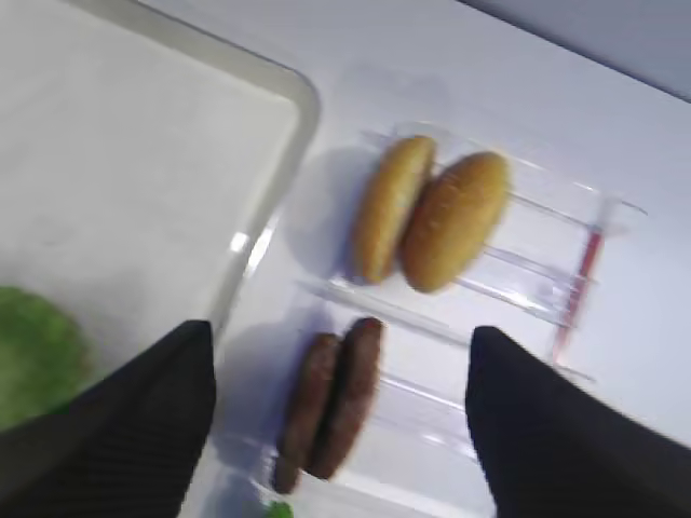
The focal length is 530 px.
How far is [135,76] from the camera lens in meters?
0.361

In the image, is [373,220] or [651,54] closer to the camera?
[373,220]

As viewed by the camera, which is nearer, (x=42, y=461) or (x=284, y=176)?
(x=42, y=461)

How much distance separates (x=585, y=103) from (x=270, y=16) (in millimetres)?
245

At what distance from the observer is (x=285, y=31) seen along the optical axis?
38.0 cm

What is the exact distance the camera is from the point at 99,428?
0.073 meters

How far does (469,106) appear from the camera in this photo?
393mm

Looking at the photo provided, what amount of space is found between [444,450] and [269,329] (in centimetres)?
14.4

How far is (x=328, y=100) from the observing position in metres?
0.378

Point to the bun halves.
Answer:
[431, 221]

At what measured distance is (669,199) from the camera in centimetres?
40.6

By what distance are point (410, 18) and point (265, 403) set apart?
0.294 metres

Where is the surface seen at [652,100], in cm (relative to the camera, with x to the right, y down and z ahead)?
(23.7, -11.1, 41.4)

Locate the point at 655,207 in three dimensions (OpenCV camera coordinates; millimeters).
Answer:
(233, -27, 403)

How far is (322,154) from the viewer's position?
37.3 centimetres

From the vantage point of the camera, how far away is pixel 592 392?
1.242 feet

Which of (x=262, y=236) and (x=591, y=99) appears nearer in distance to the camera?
(x=262, y=236)
